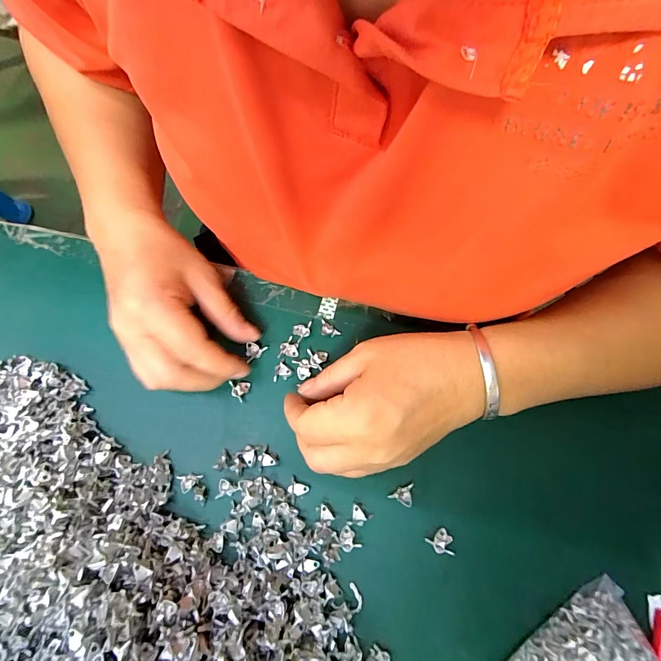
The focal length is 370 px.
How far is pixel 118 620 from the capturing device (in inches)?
7.38

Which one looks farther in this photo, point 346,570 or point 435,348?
point 346,570

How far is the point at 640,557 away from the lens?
0.24 m

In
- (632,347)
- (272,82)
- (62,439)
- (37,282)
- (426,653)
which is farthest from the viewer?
(37,282)

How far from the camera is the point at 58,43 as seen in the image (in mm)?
230

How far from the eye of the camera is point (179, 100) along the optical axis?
17.2 centimetres

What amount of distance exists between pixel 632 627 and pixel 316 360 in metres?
0.24

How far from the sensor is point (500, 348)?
0.20 m

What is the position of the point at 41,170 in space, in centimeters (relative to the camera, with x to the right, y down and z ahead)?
(-98.2, -54.3, 126.6)

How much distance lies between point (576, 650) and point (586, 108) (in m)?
0.27

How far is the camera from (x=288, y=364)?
0.908ft

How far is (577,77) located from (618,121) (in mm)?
18

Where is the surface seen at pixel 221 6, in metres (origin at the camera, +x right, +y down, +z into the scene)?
(-0.036, -0.107, 0.123)

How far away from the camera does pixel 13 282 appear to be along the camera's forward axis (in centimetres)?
31.2

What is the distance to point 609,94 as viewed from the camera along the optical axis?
0.11 meters

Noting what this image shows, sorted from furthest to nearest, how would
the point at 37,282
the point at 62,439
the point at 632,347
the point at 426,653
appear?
the point at 37,282
the point at 62,439
the point at 426,653
the point at 632,347

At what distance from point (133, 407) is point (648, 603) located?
1.191 ft

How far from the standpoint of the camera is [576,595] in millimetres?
227

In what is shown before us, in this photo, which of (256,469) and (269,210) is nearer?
(269,210)

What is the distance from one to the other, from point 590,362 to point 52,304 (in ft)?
1.26

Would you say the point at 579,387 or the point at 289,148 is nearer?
the point at 289,148

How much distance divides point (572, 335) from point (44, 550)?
0.31 m

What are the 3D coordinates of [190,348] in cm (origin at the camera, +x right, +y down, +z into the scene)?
(-8.5, 1.1, 22.8)
